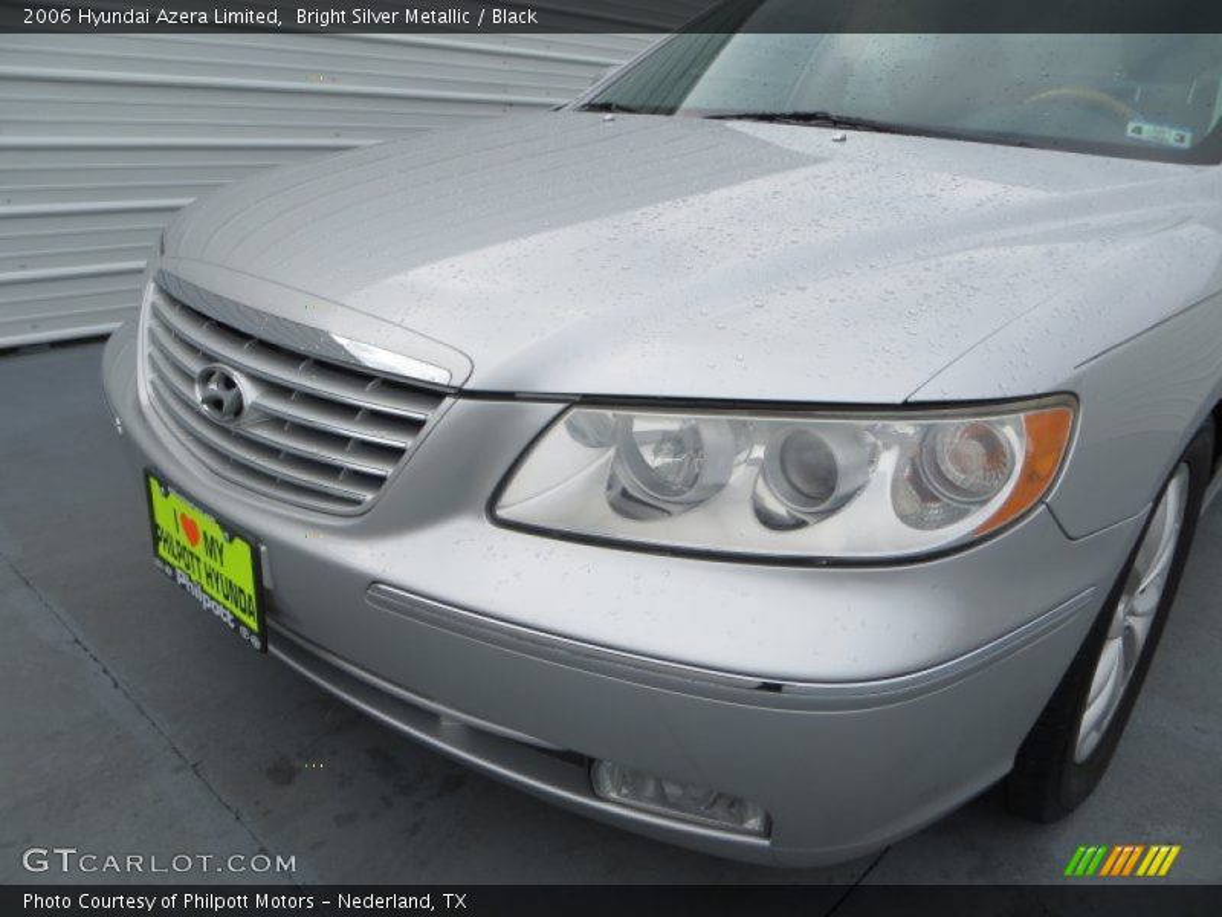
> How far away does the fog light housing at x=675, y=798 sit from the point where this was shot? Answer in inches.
about 58.1 in
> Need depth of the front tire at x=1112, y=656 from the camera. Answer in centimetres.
about 180.4 cm
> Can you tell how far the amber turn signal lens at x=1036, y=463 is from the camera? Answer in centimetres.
about 138.8 cm
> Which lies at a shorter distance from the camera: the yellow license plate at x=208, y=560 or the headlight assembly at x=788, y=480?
the headlight assembly
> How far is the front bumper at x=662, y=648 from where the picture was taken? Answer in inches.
about 52.3 in
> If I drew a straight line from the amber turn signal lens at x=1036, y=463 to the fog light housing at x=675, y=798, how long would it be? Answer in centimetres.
about 51.1 cm
